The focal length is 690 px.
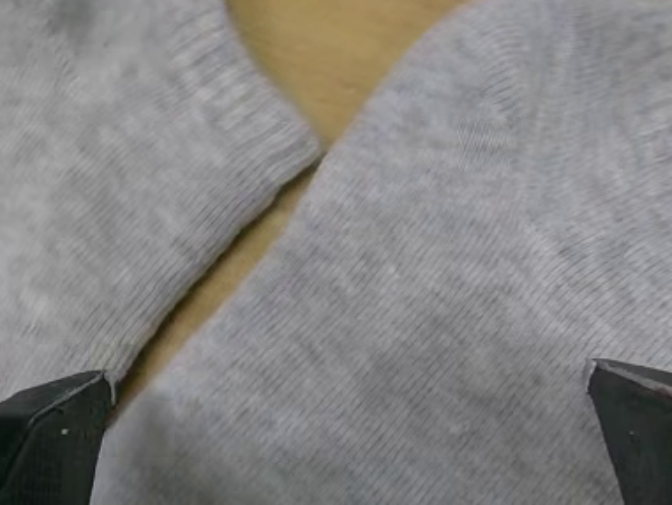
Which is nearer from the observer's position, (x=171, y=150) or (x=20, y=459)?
(x=20, y=459)

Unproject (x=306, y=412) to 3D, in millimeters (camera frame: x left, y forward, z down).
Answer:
(5, 112, 26)

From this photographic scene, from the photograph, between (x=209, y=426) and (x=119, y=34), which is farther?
(x=119, y=34)

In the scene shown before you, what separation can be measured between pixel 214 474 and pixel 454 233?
5.8 centimetres

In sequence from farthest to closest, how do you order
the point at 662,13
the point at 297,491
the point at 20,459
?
the point at 662,13, the point at 297,491, the point at 20,459

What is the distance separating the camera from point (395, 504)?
0.348ft

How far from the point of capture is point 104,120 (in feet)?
0.459

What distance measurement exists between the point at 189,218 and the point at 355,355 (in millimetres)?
41

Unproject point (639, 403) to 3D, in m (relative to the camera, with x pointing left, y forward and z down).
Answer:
(-0.039, 0.091, 0.020)

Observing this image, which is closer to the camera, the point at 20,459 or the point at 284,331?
the point at 20,459

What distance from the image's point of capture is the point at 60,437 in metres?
0.079

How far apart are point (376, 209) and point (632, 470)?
6.0 cm

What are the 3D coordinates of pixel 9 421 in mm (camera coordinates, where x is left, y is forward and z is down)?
(36, 72, 18)

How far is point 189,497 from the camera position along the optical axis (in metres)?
0.108

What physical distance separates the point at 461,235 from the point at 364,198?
1.9 cm

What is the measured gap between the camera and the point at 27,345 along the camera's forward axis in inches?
4.67

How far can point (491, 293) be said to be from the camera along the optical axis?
11.8cm

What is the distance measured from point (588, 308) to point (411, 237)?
1.25 inches

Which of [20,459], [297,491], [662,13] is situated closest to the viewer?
[20,459]

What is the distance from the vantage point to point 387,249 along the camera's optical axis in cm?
12.4

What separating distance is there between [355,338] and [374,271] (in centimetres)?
1.3

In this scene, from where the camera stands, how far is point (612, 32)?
145mm

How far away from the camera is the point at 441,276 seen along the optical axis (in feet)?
0.394
